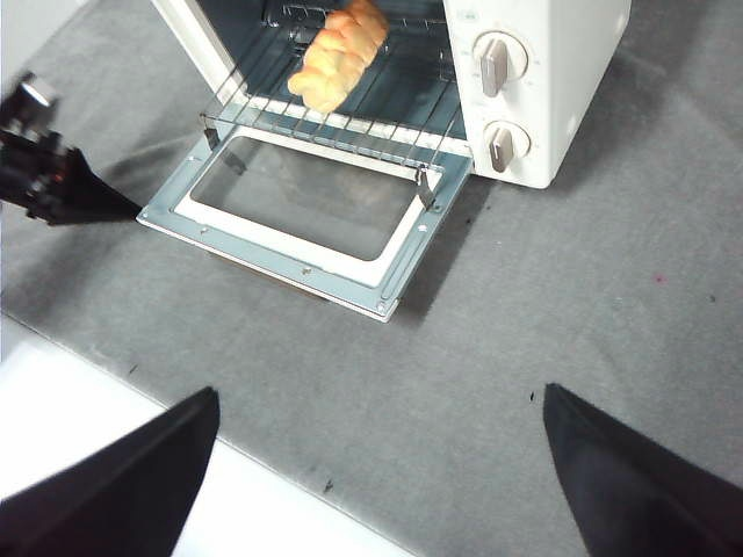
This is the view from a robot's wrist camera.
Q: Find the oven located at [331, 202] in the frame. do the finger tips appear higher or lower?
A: lower
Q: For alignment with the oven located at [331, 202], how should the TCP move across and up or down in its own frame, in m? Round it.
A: left 0.05 and down 0.05
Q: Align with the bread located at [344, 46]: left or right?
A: left
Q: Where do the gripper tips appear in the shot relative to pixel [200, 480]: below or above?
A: above
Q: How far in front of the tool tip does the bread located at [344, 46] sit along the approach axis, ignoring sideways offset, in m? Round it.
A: 0.39
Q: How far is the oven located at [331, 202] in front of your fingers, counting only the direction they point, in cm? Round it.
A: 42
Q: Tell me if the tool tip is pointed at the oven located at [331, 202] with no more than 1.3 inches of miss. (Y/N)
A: N
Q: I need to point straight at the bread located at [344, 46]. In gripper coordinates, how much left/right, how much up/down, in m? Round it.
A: left 0.03 and up 0.09
